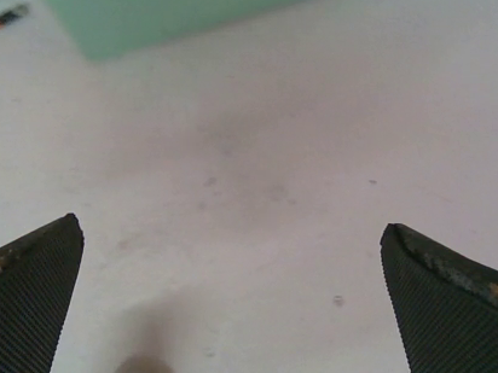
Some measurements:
Relative to my gripper, is the pencil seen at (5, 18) on the left or the right?
(a) left
(b) right
a
From where this photo was taken, how far away is the pencil?
(a) 0.31m
(b) 0.67m
(c) 0.21m
(d) 0.46m
a
